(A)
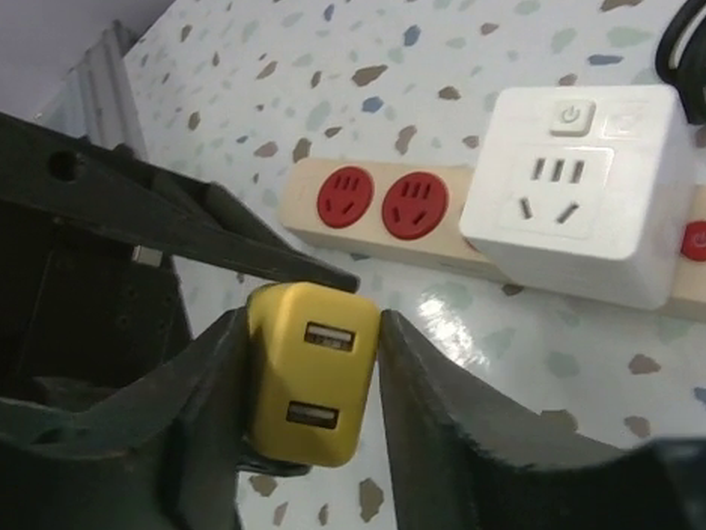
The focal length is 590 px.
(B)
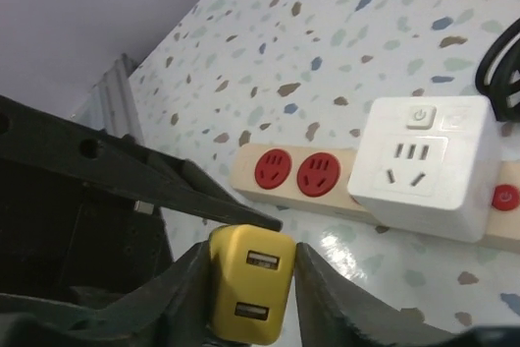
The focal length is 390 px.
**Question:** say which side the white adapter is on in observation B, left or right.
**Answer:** right

